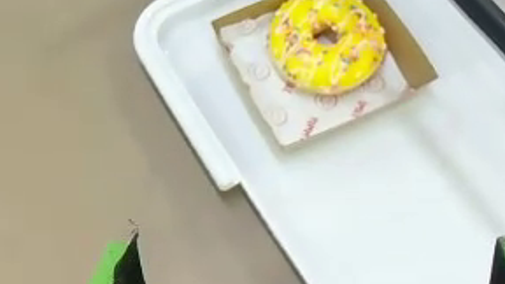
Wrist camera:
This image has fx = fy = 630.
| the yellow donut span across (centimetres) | 9.4 |
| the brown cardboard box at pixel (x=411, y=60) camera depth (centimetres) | 51.6 |
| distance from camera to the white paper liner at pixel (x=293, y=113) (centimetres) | 50.4 |
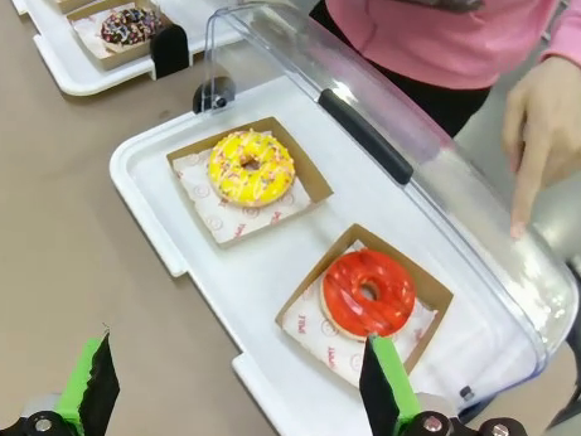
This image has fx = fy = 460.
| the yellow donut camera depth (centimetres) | 52.8 |
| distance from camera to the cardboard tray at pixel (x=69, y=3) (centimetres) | 67.9 |
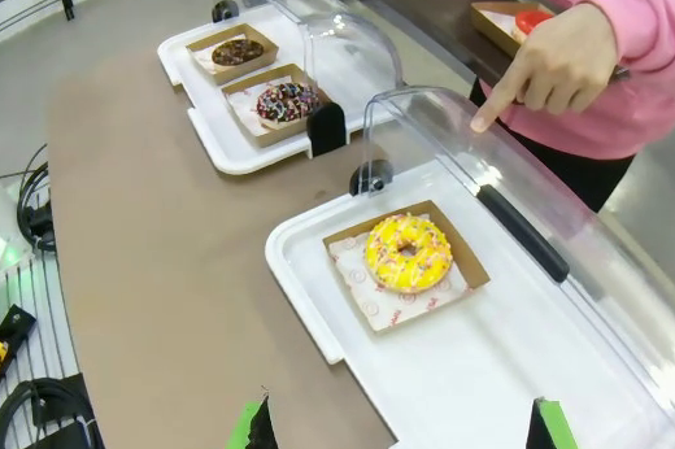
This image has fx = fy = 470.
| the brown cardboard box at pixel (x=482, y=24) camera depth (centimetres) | 53.8 |
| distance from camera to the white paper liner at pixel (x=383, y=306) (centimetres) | 50.4 |
